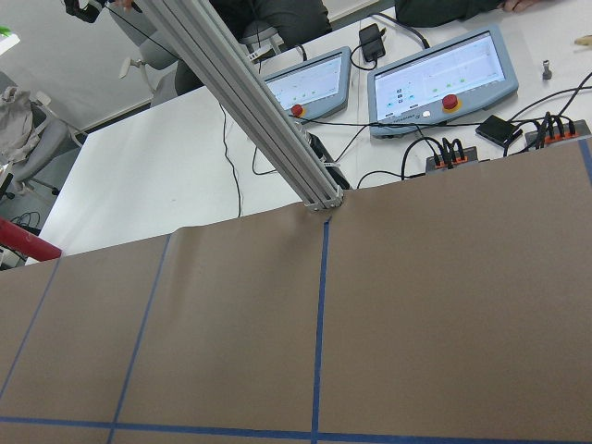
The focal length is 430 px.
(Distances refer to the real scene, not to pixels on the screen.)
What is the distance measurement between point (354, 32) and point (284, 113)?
0.71 m

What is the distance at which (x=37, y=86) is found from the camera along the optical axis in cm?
313.7

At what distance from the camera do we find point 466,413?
507mm

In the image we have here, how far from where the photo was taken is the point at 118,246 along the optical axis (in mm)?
1044

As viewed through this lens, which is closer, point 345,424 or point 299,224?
point 345,424

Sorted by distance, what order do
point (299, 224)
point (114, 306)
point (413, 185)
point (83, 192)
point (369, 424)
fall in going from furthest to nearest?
point (83, 192)
point (114, 306)
point (299, 224)
point (413, 185)
point (369, 424)

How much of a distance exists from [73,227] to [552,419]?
140.8 centimetres

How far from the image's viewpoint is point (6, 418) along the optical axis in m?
0.91

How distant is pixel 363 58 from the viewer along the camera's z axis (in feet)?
3.67

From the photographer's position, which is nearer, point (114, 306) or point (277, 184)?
point (114, 306)

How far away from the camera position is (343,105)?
105.4 centimetres

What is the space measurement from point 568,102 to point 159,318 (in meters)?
0.84

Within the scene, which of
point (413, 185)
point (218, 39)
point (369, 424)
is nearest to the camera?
point (218, 39)

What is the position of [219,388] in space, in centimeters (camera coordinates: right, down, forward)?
(-12.6, 27.2, 69.4)

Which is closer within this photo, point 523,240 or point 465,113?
point 523,240

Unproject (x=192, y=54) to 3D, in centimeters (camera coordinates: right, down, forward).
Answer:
(-12.5, -19.9, 51.2)

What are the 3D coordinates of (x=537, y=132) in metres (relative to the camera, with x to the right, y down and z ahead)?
(0.422, -0.154, 0.748)

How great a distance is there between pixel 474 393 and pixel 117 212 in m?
1.15

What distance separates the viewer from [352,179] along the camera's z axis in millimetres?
927

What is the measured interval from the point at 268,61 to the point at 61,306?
35.72 inches

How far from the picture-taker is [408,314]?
1.982 feet

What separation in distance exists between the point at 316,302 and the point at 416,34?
0.74 m

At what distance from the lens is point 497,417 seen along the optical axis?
1.608 ft
